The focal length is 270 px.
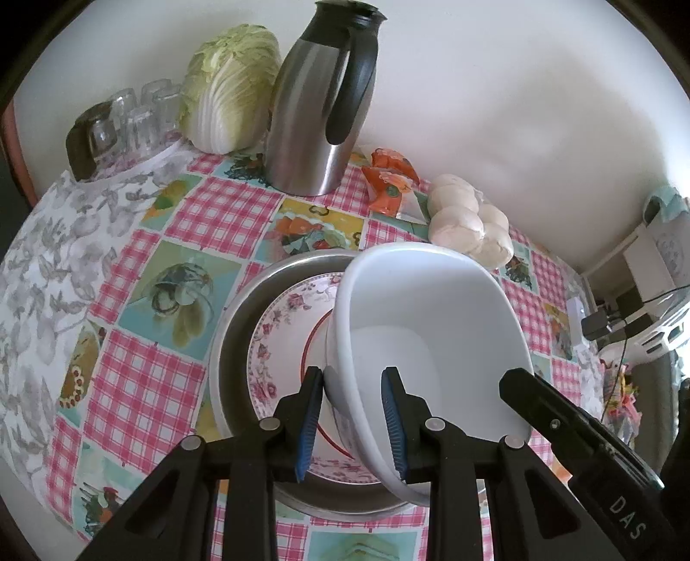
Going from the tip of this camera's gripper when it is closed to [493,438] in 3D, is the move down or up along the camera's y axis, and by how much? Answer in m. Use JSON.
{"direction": "down", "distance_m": 0.038}

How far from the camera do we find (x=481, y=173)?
1.474ft

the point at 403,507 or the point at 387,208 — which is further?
the point at 387,208

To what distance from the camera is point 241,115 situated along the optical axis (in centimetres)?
26.9

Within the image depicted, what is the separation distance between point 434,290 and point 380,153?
1.085 feet

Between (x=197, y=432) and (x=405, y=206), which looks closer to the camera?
(x=197, y=432)

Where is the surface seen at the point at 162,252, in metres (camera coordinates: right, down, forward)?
(-0.216, -0.059, 0.247)

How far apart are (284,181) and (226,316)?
224 mm

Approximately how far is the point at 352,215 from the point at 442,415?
0.936ft

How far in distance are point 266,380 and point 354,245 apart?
20.5cm

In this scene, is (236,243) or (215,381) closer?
(215,381)

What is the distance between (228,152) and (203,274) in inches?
8.75

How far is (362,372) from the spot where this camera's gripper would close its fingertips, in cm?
1.0

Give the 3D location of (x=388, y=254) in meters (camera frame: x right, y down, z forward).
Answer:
(0.017, -0.022, 0.114)

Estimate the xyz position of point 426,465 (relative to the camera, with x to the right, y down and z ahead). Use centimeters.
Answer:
(2.2, 4.6, 6.4)

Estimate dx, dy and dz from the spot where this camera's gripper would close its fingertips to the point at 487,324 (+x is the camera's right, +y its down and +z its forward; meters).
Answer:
(0.078, -0.023, 0.005)

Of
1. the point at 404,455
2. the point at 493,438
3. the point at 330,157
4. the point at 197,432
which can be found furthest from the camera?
the point at 330,157

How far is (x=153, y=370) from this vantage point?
0.644ft

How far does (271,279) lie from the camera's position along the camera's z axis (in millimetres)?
215

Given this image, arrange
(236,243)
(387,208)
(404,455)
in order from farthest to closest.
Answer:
(387,208) → (236,243) → (404,455)

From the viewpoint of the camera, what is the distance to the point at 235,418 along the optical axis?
15.5 centimetres

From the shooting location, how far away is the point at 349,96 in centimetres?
18.6

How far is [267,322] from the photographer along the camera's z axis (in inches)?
7.88

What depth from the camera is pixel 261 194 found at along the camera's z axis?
0.33 m

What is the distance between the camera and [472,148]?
16.14 inches

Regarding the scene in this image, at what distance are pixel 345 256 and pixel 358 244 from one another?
0.289 feet

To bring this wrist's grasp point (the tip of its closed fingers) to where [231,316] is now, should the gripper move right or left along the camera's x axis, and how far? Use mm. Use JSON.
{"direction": "left", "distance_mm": 90}
